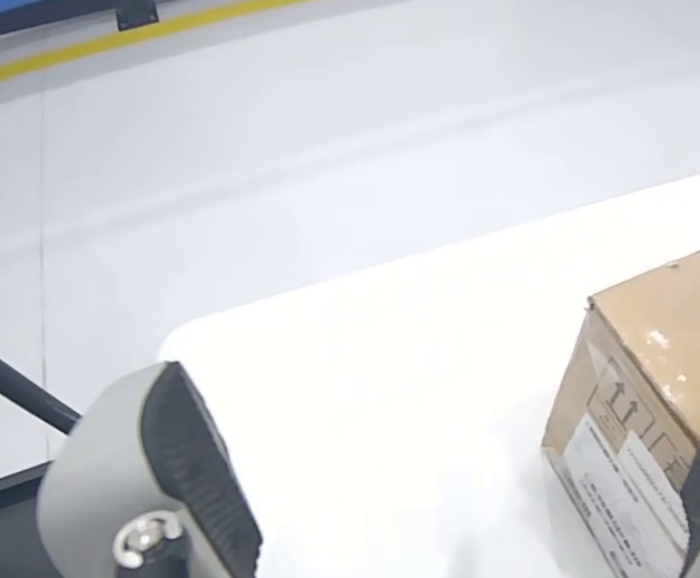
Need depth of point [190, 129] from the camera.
approx. 1.738 metres

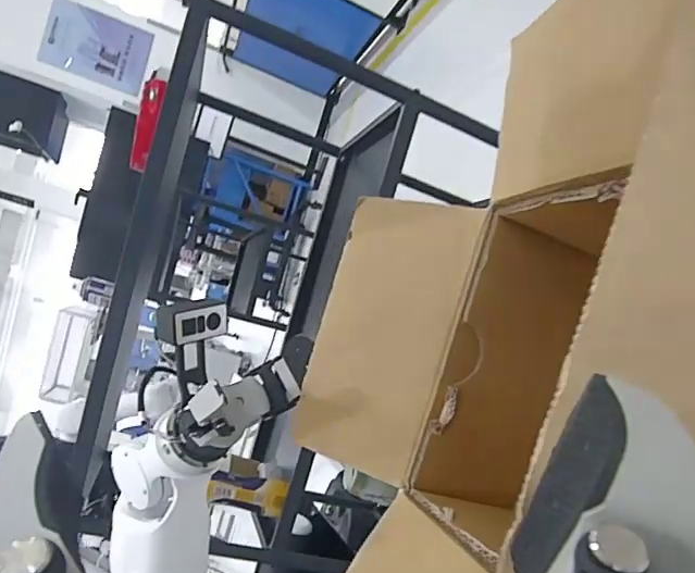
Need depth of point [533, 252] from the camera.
approx. 0.415 metres

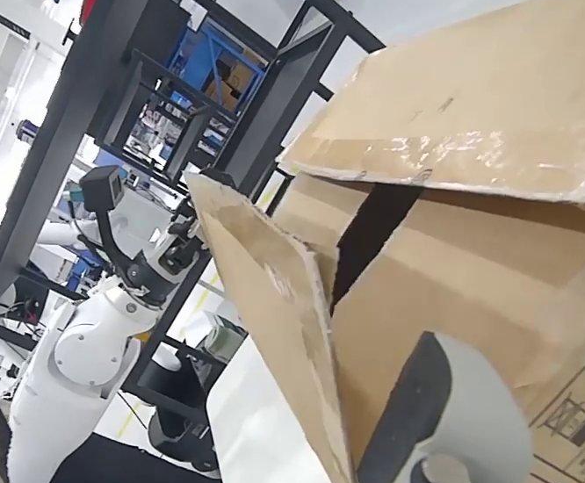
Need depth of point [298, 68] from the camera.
approx. 0.868 metres

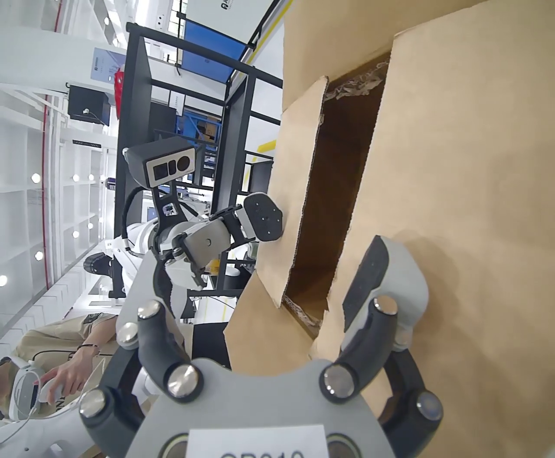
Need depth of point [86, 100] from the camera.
approx. 2.818 metres

